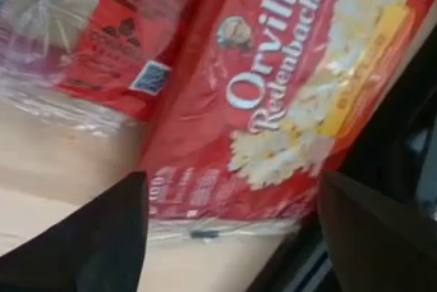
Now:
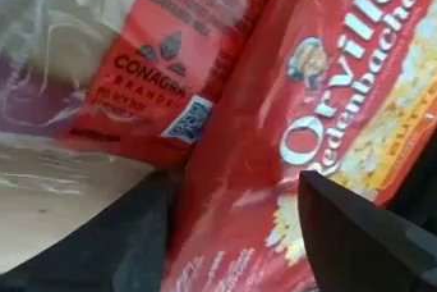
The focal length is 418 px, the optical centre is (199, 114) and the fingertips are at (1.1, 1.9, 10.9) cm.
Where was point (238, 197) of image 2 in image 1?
[199, 129]
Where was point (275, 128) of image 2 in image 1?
[218, 82]
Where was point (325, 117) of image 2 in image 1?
[262, 74]
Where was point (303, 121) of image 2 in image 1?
[242, 76]
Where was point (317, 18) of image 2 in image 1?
[237, 3]
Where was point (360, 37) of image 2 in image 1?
[280, 15]
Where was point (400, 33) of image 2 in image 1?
[319, 11]
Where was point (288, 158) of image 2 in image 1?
[234, 103]
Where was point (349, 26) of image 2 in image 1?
[267, 7]
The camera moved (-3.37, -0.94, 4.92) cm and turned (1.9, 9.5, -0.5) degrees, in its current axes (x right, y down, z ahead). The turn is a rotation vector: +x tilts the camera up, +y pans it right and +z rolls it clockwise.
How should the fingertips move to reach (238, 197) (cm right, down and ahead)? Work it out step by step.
In image 1: (199, 129)
Lens distortion: small
Corrected for the turn = (199, 129) rotated by (-1.9, -9.5, 0.5) degrees = (129, 143)
Disparity in x = 129 - 238 = -109 px
Pixels from centre = 129 - 199 = -70 px
Depth = (focal length × move right - pixels from centre × move ahead) / disparity = (418 × (-3.37) - (-70) × 4.92) / (-109) = (-1408.66 - (-344.4)) / (-109) = -1064.26 / (-109) = 9.8 cm
Right of the camera = (x - centre x) × depth / focal length = (238 - 199) × 9.8 / 418 = 0.9 cm
Down from the camera = (y - centre y) × depth / focal length = (197 - 114) × 9.8 / 418 = 1.9 cm
Offset = (right, down, depth) - fingertips = (0.9, 1.9, 9.8) - (1.1, 1.9, 10.9) = (-0.2, 0.0, -1.1) cm
Between the fingers? yes
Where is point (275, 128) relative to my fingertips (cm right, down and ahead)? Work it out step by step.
In image 1: (218, 82)
Lens distortion: small
Corrected for the turn = (218, 82) rotated by (-1.9, -9.5, 0.5) degrees = (149, 96)
Disparity in x = 149 - 275 = -126 px
Pixels from centre = 149 - 199 = -50 px
Depth = (focal length × move right - pixels from centre × move ahead) / disparity = (418 × (-3.37) - (-50) × 4.92) / (-126) = (-1408.66 - (-246)) / (-126) = -1162.66 / (-126) = 9.2 cm
Right of the camera = (x - centre x) × depth / focal length = (275 - 199) × 9.2 / 418 = 1.7 cm
Down from the camera = (y - centre y) × depth / focal length = (128 - 114) × 9.2 / 418 = 0.3 cm
Offset = (right, down, depth) - fingertips = (1.7, 0.3, 9.2) - (1.1, 1.9, 10.9) = (0.6, -1.6, -1.7) cm
Between the fingers? no
